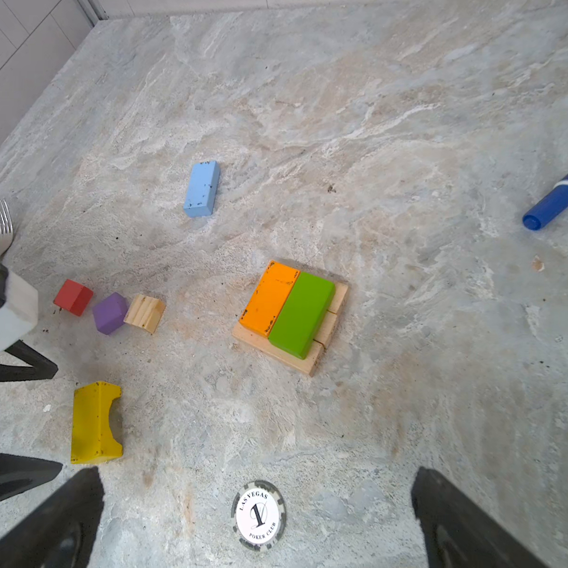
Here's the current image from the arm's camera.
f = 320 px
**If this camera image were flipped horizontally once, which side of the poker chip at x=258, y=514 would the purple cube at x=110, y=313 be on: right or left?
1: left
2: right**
2: right

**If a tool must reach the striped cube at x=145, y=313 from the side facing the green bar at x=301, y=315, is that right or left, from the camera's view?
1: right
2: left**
1: right

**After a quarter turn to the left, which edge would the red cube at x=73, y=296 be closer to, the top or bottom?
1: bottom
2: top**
1: bottom

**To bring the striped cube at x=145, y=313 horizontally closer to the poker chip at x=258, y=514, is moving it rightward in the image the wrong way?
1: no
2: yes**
1: no

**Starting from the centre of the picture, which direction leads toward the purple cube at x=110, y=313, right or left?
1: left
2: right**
1: left

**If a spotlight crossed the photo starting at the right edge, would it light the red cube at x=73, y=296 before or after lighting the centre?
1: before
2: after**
2: after

